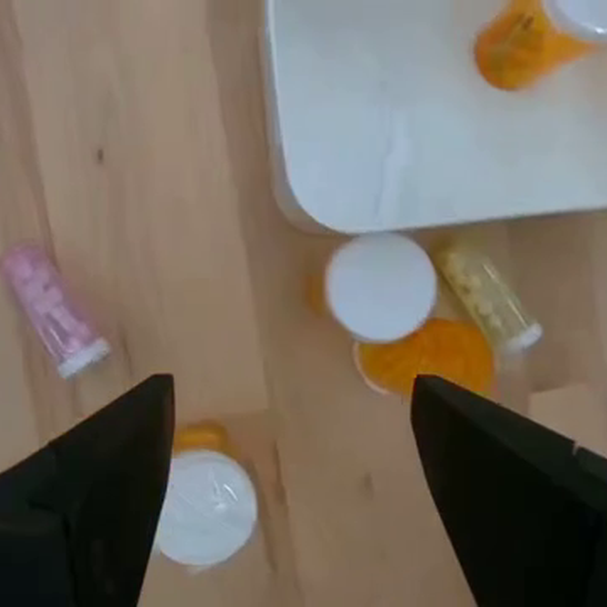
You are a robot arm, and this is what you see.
the pink bottle left-right relation to gripper: left
tool tip to the pink bottle along axis (centimeters): 14.3
